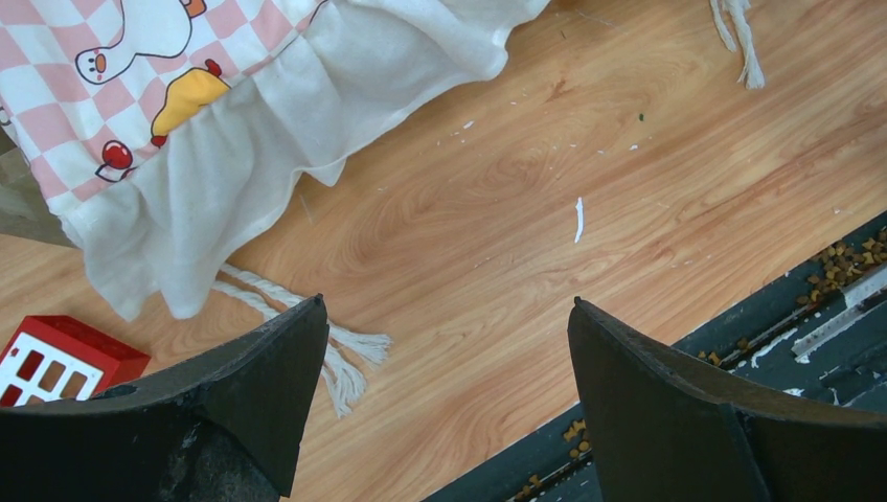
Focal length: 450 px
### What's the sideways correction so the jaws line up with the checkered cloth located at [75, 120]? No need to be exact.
16 centimetres to the left.

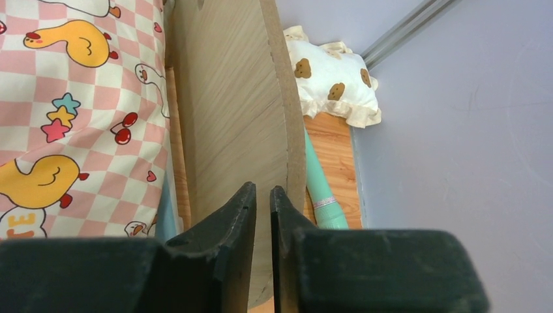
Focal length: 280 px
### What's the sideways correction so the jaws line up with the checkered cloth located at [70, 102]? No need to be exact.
13 centimetres to the left.

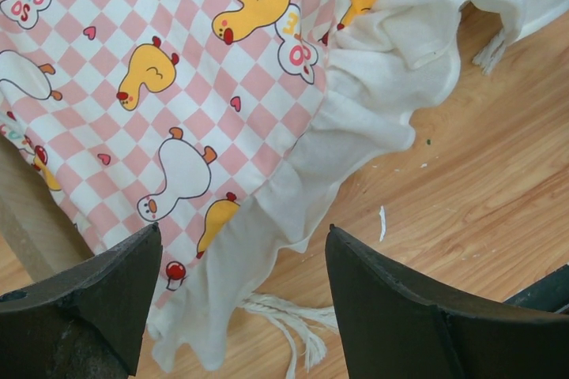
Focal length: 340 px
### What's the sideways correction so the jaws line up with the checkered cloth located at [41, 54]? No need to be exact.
14 centimetres to the left.

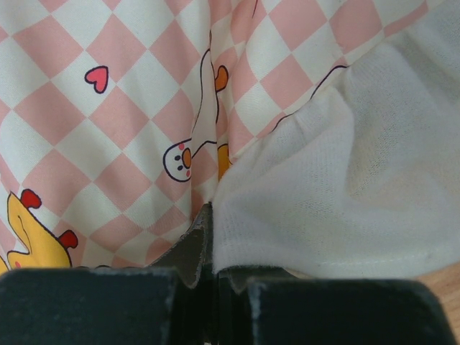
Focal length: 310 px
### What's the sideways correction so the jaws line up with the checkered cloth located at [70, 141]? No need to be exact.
5 centimetres to the left.

